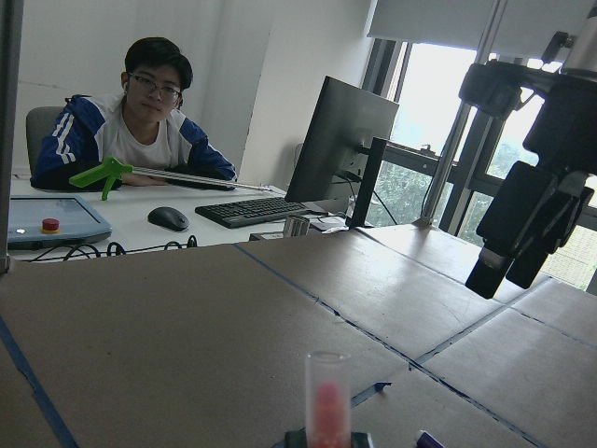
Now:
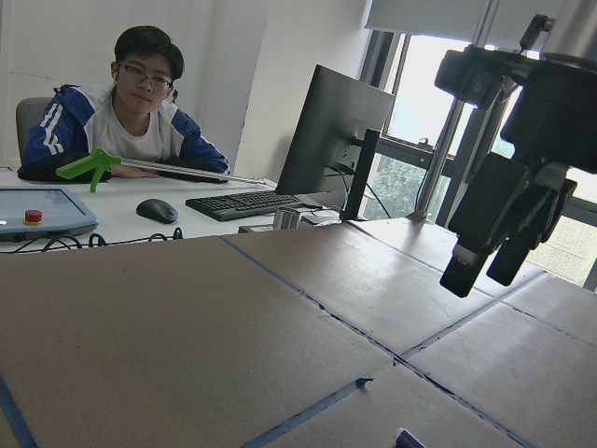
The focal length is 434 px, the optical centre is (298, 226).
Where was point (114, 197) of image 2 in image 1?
[125, 205]
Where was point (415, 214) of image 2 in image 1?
[421, 220]
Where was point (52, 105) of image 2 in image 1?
[64, 115]
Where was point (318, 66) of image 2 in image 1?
[327, 78]
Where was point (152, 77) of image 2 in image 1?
[161, 87]
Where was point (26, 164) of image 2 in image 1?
[39, 173]
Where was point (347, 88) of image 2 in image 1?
[355, 97]
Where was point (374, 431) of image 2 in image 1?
[395, 434]
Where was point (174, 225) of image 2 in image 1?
[187, 232]
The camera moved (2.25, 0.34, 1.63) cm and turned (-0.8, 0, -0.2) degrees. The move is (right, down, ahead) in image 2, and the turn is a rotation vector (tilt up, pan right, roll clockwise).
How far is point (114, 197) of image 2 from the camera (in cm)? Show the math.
Same point in image 1: (125, 205)
Lens distortion: small
Without the rotation = (125, 205) rotated by (0.8, 0, 0.2) degrees = (125, 198)
Shift in x = 125 - 114 = 11 px
Pixels from centre = 125 - 298 = -173 px
Depth = (focal length * move right - pixels from centre * move ahead) / shift = (434 * 2.25 - (-173) * 1.63) / 11 = (976.5 - (-281.99)) / 11 = 1258.49 / 11 = 114.4 cm
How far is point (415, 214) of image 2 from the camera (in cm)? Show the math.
Same point in image 1: (421, 220)
Lens distortion: small
Without the rotation = (421, 220) rotated by (0.8, 0, 0.2) degrees = (421, 214)
Shift in x = 421 - 415 = 6 px, too small to triangulate
Depth by eye ~ 135.1 cm
